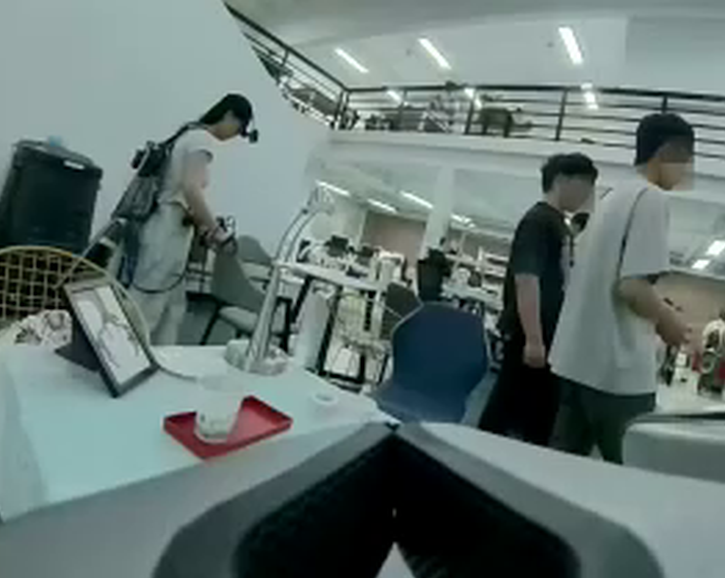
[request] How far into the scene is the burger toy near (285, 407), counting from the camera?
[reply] I can't tell, because I don't see any burger toy.
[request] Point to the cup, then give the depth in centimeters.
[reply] (219, 410), 58 centimetres
